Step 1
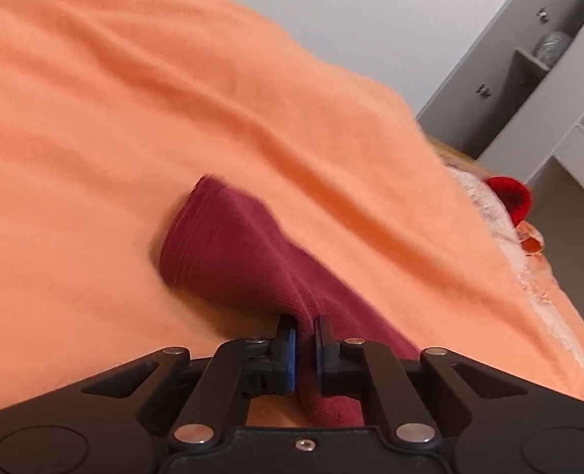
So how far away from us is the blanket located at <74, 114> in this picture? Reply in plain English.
Around 18.3 cm.

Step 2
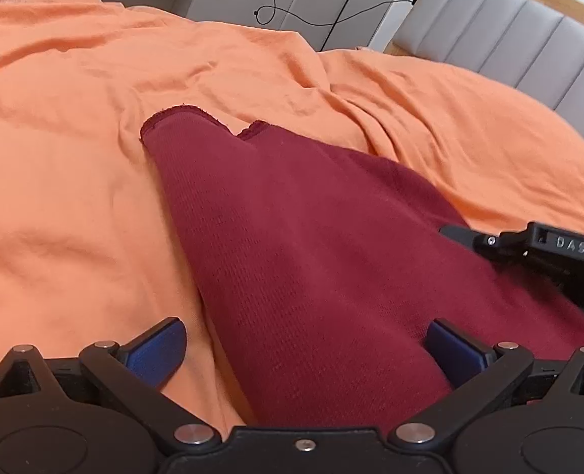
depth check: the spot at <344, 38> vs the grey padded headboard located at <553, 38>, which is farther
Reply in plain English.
I think the spot at <344, 38>.

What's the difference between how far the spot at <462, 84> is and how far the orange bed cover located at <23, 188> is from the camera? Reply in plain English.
I'd say 39.9 cm.

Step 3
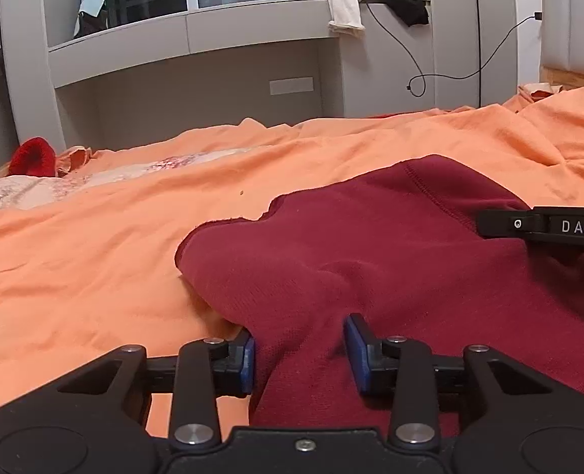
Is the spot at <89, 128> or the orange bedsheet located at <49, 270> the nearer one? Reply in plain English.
It looks like the orange bedsheet located at <49, 270> is nearer.

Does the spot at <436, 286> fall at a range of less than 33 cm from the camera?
Yep.

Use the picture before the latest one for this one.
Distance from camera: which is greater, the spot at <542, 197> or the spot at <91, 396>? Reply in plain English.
The spot at <542, 197> lies farther out.

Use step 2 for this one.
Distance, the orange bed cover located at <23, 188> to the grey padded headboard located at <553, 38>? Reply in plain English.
I'd say 136.9 cm.

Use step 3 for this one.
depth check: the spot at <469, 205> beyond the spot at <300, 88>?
Nope.

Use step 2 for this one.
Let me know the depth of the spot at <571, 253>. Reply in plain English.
That's 18.4 cm.

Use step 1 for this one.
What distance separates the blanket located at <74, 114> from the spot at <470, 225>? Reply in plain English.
approx 44.5 cm

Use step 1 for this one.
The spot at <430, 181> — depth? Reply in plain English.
Close to 41.7 cm.

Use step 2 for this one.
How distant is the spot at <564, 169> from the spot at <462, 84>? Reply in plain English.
Around 22.5 cm.

